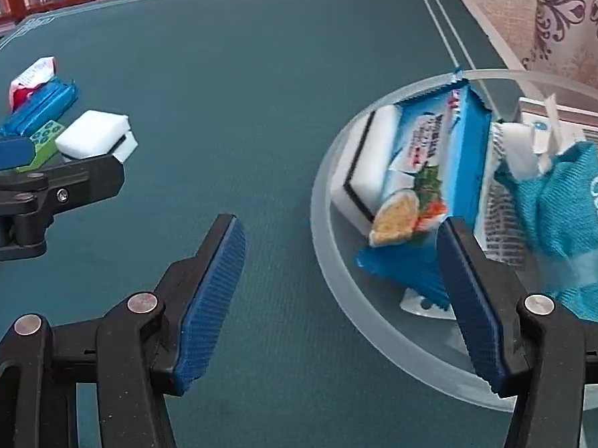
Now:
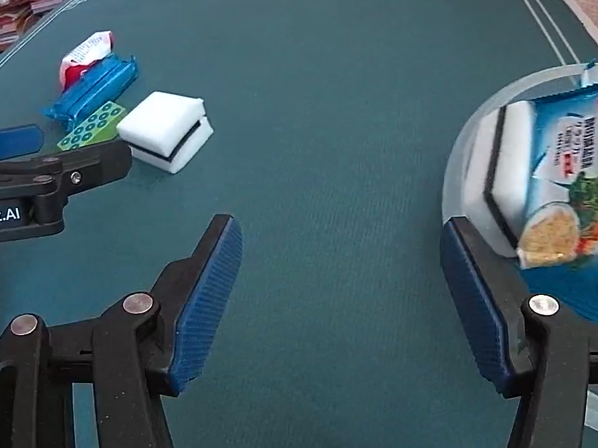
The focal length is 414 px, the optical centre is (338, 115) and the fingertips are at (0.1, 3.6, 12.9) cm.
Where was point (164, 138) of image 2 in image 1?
[93, 151]
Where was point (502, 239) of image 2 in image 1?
[365, 223]
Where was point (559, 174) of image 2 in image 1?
[409, 165]
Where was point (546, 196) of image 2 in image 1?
[396, 185]
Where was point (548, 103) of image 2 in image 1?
[411, 105]
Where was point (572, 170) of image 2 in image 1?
[419, 160]
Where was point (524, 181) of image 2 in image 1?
[381, 173]
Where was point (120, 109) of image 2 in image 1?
[60, 127]
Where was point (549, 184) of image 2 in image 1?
[400, 174]
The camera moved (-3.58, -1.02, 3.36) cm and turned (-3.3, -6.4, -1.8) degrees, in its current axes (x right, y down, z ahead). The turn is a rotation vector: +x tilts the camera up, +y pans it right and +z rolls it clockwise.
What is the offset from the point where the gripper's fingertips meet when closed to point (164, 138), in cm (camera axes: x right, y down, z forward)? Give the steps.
In image 1: (93, 151)
Lens distortion: too large to triangulate
Depth ≈ 23.9 cm
Right of the camera ≈ -10.7 cm
Down from the camera ≈ 1.4 cm
Offset = (right, down, depth) − fingertips = (-10.7, 1.4, 23.9) − (0.1, 3.6, 12.9) = (-10.8, -2.2, 11.0) cm
Would the fingertips close on that exact spot? no
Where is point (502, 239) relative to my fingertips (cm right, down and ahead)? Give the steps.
In image 1: (365, 223)
Lens distortion: too large to triangulate
Depth ≈ 16.4 cm
Right of the camera ≈ 7.1 cm
Down from the camera ≈ 5.4 cm
Offset = (right, down, depth) − fingertips = (7.1, 5.4, 16.4) − (0.1, 3.6, 12.9) = (7.0, 1.8, 3.5) cm
Would the fingertips close on that exact spot? no
